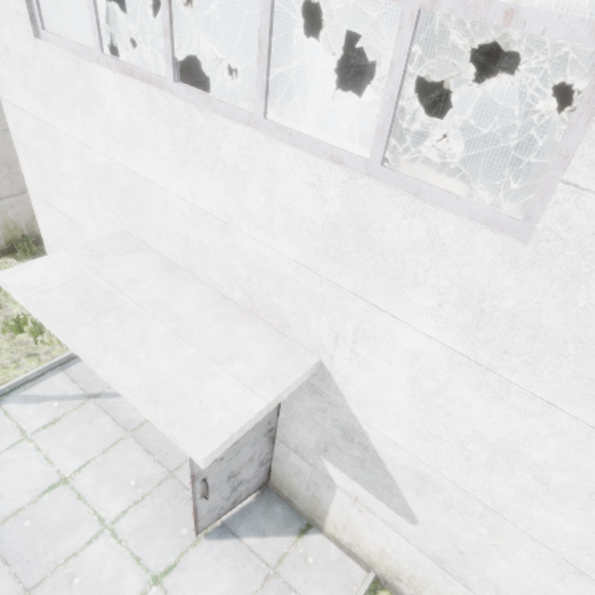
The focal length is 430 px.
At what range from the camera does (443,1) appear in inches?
92.6

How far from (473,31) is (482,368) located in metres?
17.5

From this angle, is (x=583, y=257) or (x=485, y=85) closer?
(x=583, y=257)

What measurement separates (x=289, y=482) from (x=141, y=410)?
291 cm

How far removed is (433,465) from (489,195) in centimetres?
1497

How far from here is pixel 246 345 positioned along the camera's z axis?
4205 millimetres

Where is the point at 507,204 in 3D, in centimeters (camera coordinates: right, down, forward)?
(766, -335, 1526)

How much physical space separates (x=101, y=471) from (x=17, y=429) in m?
1.55

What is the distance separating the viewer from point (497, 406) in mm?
3101

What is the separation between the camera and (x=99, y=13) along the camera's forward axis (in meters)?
4.31

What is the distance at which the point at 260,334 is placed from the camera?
4345 mm

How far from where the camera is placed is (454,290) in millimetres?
2942

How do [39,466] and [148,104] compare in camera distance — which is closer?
[148,104]

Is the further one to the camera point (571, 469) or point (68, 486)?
point (68, 486)

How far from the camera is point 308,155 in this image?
3.28 m

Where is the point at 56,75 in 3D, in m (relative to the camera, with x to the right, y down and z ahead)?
(-2.70, -2.49, 5.06)

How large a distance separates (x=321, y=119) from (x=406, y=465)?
1015 centimetres

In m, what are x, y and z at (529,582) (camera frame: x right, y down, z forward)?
(2.10, 2.57, 3.63)

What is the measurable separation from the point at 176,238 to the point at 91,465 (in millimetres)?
3720

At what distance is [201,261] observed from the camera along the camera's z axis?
189 inches

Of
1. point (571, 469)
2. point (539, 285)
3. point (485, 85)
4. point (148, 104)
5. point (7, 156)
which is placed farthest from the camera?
point (485, 85)

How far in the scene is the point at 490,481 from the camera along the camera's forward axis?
344cm

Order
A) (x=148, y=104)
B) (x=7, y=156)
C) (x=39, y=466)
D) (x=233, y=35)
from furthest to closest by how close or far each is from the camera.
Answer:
(x=7, y=156) → (x=233, y=35) → (x=39, y=466) → (x=148, y=104)
